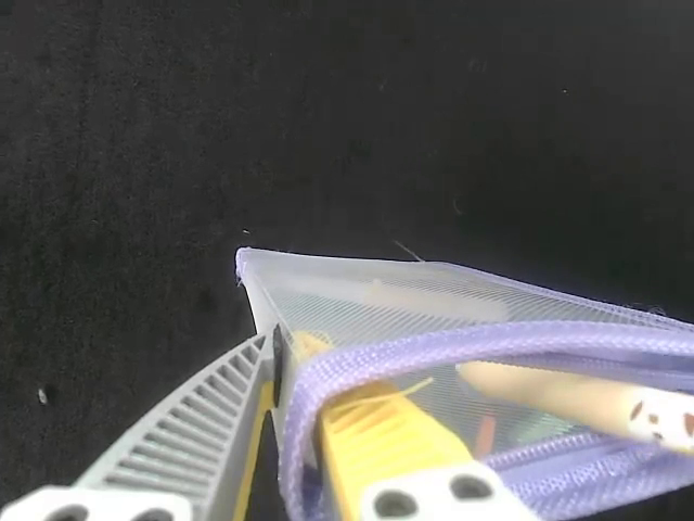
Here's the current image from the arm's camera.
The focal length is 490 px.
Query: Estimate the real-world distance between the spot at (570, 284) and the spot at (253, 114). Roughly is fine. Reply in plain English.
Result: Estimated: 246 millimetres.
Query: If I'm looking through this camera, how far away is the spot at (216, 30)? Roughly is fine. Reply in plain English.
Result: It's about 354 millimetres away.
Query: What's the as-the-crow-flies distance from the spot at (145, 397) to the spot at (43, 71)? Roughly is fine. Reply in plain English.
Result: 232 millimetres
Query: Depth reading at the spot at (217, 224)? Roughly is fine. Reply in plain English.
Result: 322 millimetres or so.
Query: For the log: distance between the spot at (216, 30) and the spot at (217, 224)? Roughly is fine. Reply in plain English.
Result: Best guess: 145 millimetres.
